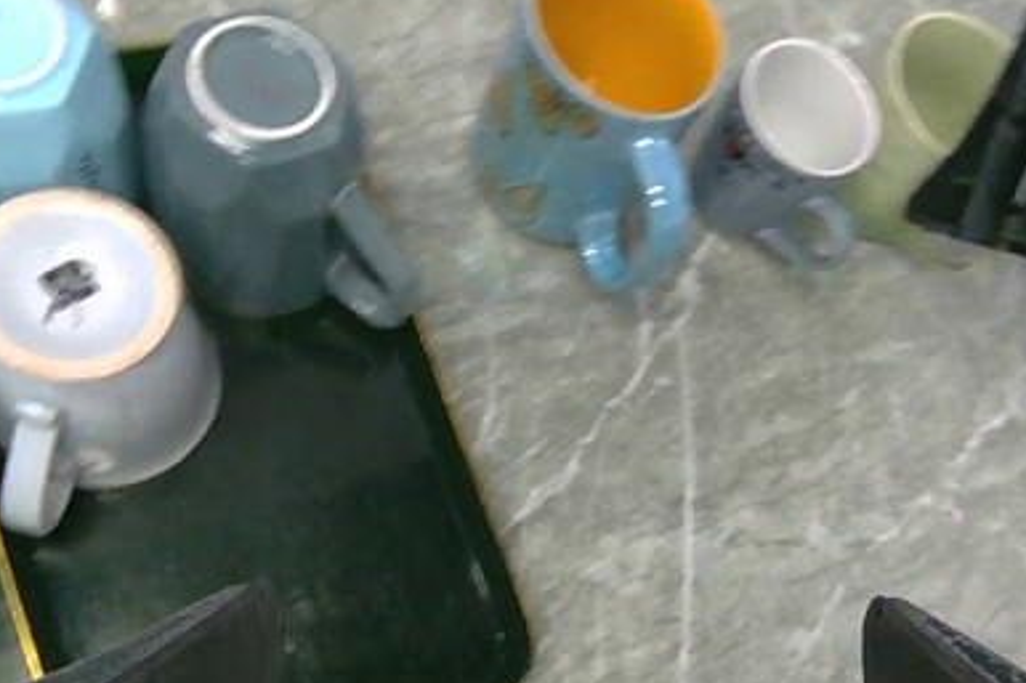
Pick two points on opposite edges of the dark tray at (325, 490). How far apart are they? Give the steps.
Real size ≈ 18.2 cm
Edge pixels: (21, 633), (469, 465)
Size in pixels = √((469 − 21)² + (633 − 465)²) = 478 px
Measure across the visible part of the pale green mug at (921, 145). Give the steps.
Real size ≈ 11.7 cm
Edge pixels: (904, 248), (944, 15)
Size in pixels = √((944 − 904)² + (248 − 15)²) = 236 px
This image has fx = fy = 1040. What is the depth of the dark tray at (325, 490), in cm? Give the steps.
Distance from the camera = focal length × real size / size in pixels = 1040 × 18.2 / 478 = 39.6 cm
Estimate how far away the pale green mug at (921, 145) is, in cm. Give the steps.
Distance from the camera = focal length × real size / size in pixels = 1040 × 11.7 / 236 = 51.6 cm
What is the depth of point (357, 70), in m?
0.49
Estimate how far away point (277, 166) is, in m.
0.35
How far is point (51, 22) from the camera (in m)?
0.34
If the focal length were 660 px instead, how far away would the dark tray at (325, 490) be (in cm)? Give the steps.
Distance from the camera = focal length × real size / size in pixels = 660 × 18.2 / 478 = 25.1 cm
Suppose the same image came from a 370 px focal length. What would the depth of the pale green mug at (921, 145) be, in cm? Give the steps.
Distance from the camera = focal length × real size / size in pixels = 370 × 11.7 / 236 = 18.3 cm
